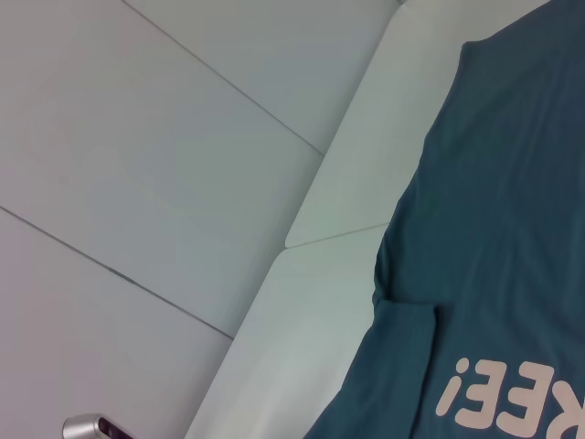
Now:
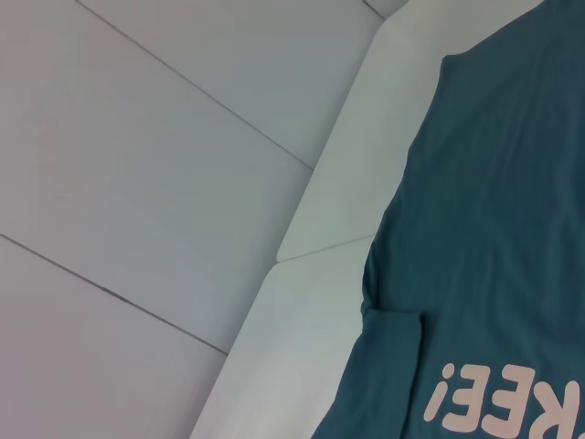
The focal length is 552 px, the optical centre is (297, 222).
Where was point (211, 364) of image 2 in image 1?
[216, 347]
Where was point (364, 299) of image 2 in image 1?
[376, 289]
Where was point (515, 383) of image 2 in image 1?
[533, 381]
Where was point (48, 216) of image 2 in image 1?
[57, 194]
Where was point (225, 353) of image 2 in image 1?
[230, 337]
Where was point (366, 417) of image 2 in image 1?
[376, 408]
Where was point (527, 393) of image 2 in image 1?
[545, 392]
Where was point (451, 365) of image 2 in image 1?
[465, 359]
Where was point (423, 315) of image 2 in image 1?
[437, 308]
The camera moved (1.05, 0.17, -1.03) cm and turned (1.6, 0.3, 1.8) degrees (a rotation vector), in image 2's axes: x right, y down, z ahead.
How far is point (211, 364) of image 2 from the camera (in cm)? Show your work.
In image 1: (216, 347)
Lens distortion: small
Corrected for the turn = (216, 347) rotated by (-1.6, -0.3, -1.8) degrees = (217, 366)
Parallax in x = 217 − 211 = 6 px, too small to triangulate
Depth ≈ 95.9 cm
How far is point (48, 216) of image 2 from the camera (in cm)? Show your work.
In image 1: (57, 194)
Lens distortion: small
Corrected for the turn = (57, 194) rotated by (-1.6, -0.3, -1.8) degrees = (53, 217)
Parallax in x = 53 − 48 = 5 px, too small to triangulate
Depth ≈ 86.7 cm
